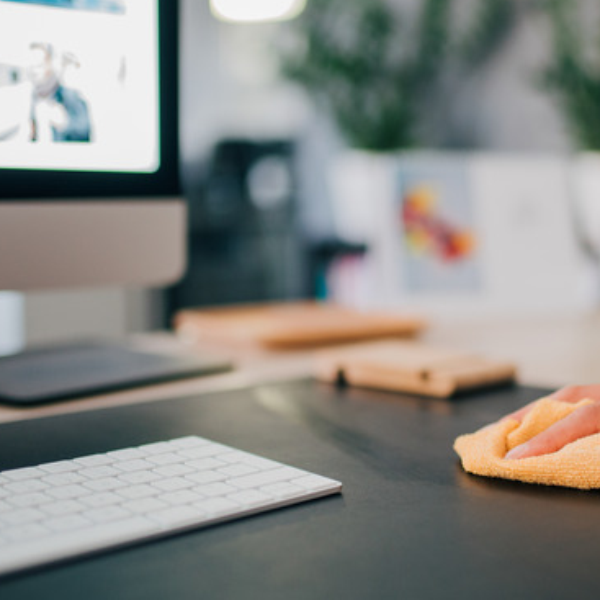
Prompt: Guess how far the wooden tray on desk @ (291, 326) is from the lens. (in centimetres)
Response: 124.2 centimetres

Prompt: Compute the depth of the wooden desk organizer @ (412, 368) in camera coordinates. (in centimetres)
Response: 99.9 centimetres

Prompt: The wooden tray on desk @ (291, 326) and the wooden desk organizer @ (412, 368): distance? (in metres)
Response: 0.278 metres

